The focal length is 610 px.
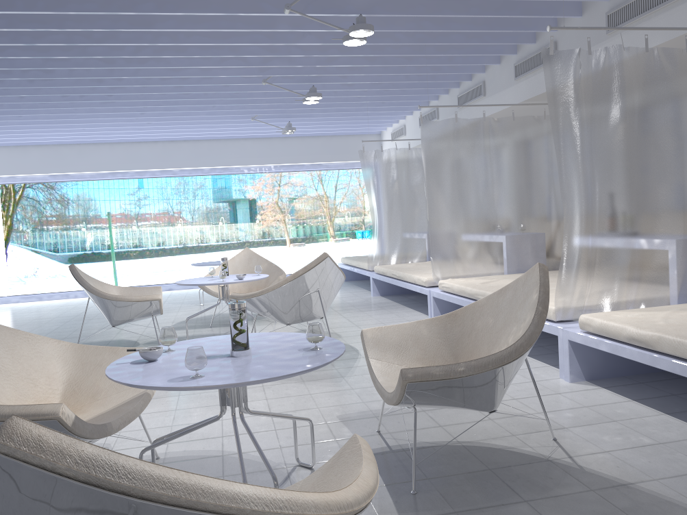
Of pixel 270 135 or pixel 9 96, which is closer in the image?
pixel 9 96

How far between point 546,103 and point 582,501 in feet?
15.2

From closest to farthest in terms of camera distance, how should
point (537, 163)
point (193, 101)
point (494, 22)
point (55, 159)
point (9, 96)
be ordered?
1. point (494, 22)
2. point (537, 163)
3. point (9, 96)
4. point (193, 101)
5. point (55, 159)

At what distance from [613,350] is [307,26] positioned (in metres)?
3.21

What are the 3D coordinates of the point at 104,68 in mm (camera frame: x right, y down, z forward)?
(-2233, -1763, 5679)

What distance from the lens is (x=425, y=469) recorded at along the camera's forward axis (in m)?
2.36

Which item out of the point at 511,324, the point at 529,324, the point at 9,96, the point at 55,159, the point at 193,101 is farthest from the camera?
the point at 55,159

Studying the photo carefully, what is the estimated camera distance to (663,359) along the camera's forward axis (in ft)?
8.71

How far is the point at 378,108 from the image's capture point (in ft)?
27.5

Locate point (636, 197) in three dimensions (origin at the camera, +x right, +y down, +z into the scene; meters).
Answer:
(1.68, -0.34, 3.48)

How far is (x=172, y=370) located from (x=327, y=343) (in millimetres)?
567

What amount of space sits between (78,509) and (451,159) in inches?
202

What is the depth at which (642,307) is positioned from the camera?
355 centimetres

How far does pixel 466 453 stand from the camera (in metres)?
2.50

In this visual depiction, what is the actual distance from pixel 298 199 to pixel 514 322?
9.87 metres

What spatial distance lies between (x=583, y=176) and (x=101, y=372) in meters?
2.67

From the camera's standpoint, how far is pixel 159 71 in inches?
227

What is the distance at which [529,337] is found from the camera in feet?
7.07

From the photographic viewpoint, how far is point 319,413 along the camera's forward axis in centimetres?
312

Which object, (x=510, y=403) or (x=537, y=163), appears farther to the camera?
(x=537, y=163)

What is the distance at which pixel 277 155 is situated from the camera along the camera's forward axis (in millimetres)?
10237

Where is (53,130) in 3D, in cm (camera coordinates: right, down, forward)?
(-407, -178, 851)

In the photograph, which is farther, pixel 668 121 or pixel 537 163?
pixel 537 163
